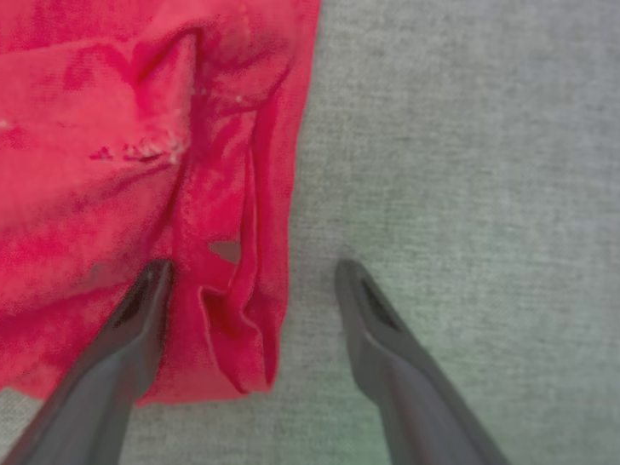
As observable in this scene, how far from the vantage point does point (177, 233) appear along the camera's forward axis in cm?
9.2

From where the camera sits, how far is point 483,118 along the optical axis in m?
0.106

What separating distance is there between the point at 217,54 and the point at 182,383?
7.3 centimetres

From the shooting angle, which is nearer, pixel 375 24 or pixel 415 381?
pixel 415 381

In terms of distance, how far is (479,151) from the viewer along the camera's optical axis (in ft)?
0.346

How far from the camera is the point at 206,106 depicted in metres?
0.090

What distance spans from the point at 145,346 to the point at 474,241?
7.9 centimetres

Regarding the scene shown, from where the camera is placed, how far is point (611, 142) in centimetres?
11.2

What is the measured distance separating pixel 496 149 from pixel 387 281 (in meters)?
0.041

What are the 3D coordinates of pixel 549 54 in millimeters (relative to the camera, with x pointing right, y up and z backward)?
(57, 43, -109)

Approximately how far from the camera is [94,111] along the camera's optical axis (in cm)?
8.5

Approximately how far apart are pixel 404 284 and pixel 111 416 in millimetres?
69

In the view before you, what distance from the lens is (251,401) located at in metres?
0.096

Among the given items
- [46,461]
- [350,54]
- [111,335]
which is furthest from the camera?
[350,54]

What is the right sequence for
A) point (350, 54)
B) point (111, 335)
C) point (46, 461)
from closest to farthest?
point (46, 461)
point (111, 335)
point (350, 54)

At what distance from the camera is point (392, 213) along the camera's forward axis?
0.101 m

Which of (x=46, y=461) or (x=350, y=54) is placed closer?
(x=46, y=461)

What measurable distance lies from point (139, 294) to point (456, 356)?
0.249 feet

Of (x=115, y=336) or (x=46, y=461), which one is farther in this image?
(x=115, y=336)

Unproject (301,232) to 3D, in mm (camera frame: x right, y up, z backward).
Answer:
(-2, 0, -97)

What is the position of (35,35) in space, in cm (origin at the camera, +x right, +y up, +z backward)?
(-6.1, 4.4, -8.5)

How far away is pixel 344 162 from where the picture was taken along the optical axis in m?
0.099

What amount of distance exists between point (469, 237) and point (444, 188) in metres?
0.013
